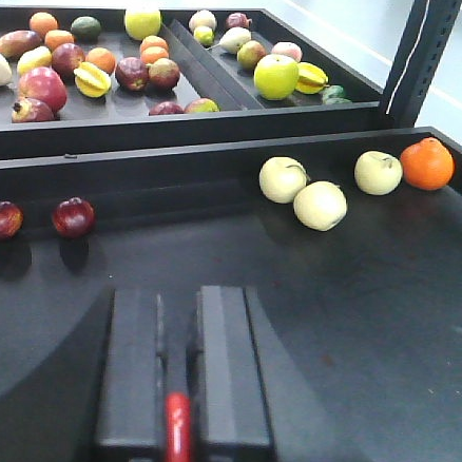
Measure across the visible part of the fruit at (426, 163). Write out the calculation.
Physical size ≈ 9.1 cm
Opposite edges: (417, 143), (437, 188)
Size in the image = √((437 - 417)² + (188 - 143)²) = 49 px
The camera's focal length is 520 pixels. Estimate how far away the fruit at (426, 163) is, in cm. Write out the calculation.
Depth = focal length × physical size / size in the image = 520 × 9.1 / 49 = 96.6 cm
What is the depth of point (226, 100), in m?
1.165
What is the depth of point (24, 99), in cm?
98.7
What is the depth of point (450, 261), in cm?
82.7
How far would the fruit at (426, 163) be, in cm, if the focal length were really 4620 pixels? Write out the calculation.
Depth = focal length × physical size / size in the image = 4620 × 9.1 / 49 = 858.0 cm
